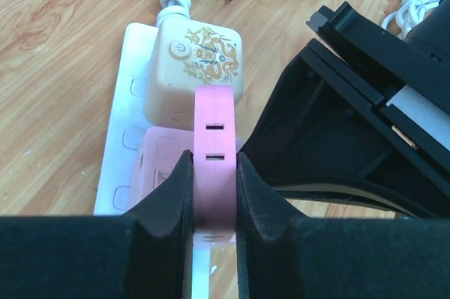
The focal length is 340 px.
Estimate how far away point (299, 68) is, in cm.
15.5
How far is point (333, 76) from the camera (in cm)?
13.2
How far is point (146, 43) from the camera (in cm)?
27.2
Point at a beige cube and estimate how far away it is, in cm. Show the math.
Location: (196, 51)
Opposite edges: (149, 68), (243, 82)
Size in pixels = sqrt((243 - 149)^2 + (82 - 68)^2) = 95 px
Real size ≈ 5.9 cm
Distance = focal length * real size / size in pixels = 340 * 5.9 / 95 = 21.1 cm
